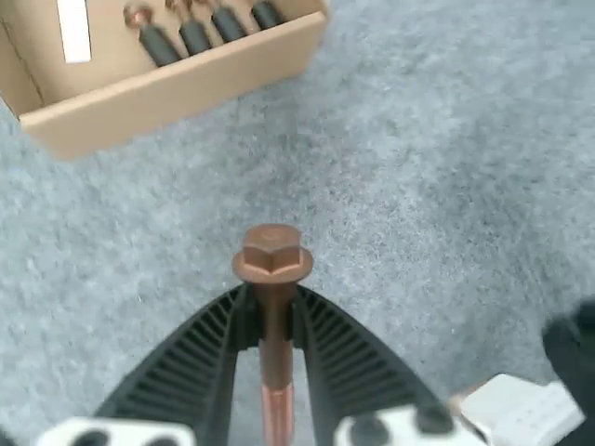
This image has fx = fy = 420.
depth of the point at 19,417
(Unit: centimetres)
about 26.5 centimetres
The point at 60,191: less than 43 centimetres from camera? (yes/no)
yes
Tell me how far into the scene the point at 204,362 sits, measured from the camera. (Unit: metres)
about 0.094 metres
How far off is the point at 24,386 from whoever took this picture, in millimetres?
about 268 millimetres
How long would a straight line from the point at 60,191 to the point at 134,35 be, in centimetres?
about 12.4 centimetres
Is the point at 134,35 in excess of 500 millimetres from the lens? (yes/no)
no
